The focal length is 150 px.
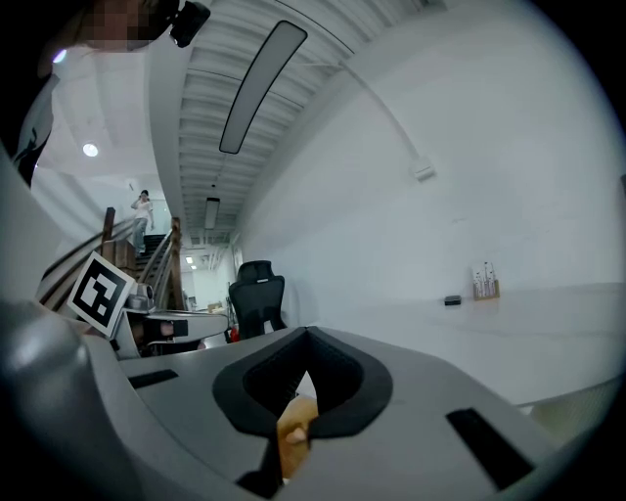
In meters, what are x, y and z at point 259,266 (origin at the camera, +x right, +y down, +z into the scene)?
(-0.414, 0.111, 1.140)

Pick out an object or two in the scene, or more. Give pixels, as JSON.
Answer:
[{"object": "drawer", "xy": [296, 427]}]

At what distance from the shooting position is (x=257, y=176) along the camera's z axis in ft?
6.455

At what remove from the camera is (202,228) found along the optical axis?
10.059 ft

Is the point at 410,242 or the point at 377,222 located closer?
the point at 410,242

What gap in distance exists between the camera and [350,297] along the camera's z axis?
859 millimetres

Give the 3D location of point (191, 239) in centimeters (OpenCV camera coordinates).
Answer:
(-324.3, -36.6, 333.2)

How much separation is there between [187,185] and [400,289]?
9.063 feet

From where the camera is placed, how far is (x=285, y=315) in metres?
1.500

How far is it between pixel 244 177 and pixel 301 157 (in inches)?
48.41

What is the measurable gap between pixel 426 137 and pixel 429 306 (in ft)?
2.430

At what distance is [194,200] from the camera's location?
81.08 inches

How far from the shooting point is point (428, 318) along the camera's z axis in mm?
409

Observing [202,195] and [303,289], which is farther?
[202,195]

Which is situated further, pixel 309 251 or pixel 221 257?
pixel 221 257

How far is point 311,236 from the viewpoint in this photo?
1.113 m

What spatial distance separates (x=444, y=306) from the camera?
42.7 cm

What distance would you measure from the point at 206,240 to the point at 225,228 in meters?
1.086
